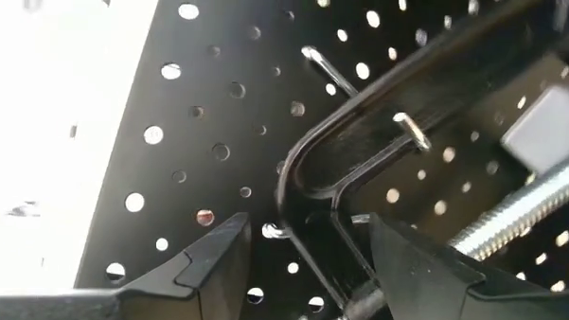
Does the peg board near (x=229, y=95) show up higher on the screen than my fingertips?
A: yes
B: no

A

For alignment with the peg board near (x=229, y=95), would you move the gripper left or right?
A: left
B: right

A

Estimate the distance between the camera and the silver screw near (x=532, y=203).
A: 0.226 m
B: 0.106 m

B

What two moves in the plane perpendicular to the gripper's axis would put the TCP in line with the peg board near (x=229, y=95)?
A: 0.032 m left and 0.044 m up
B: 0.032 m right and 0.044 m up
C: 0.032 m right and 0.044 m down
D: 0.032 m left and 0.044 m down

A

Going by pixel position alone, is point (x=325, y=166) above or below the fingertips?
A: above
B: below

A

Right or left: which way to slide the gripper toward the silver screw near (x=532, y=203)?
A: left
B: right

B

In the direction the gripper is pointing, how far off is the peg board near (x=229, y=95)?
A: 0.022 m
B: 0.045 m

A

